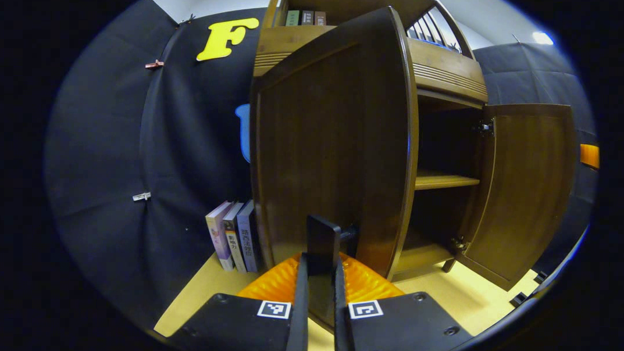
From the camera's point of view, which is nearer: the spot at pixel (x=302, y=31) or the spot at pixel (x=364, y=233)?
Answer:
The spot at pixel (x=364, y=233).
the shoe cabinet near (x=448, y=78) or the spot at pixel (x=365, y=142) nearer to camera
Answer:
The spot at pixel (x=365, y=142).
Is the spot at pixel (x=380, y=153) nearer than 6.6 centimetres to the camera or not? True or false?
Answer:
False.
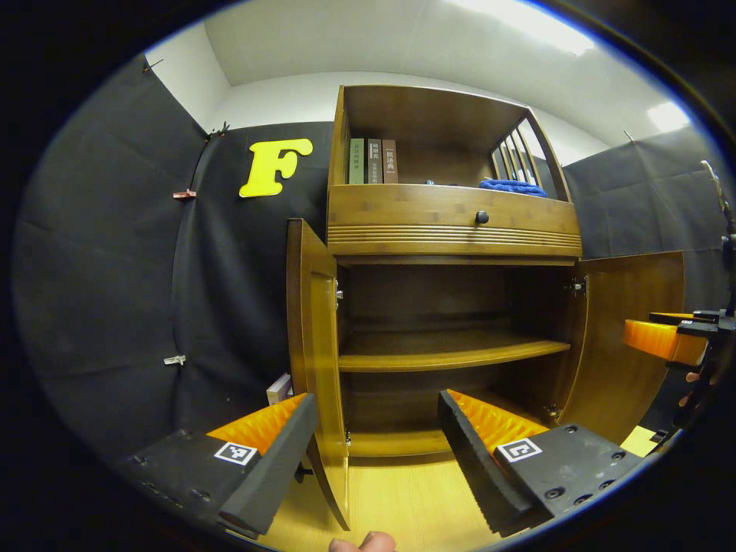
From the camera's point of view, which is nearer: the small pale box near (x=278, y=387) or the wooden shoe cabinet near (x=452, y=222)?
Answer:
The wooden shoe cabinet.
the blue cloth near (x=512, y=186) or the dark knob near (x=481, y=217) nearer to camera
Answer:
The dark knob.
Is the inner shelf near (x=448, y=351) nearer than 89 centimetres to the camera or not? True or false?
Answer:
True.
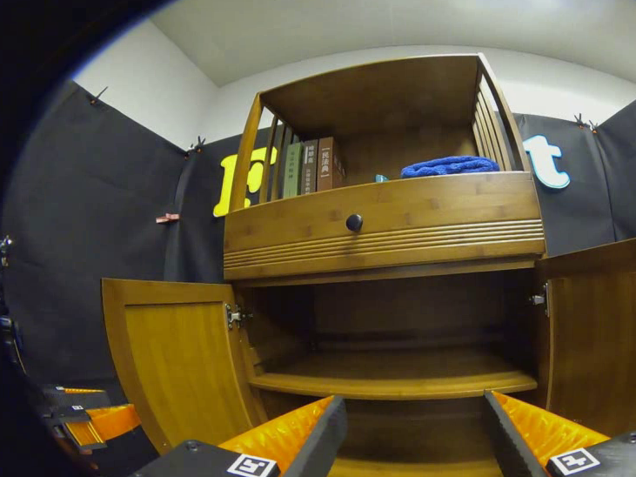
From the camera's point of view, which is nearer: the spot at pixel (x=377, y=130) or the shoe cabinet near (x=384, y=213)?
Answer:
The shoe cabinet near (x=384, y=213).
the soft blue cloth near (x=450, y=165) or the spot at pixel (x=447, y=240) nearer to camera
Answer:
The spot at pixel (x=447, y=240).
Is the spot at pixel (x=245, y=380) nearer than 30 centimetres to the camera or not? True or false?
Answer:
False.
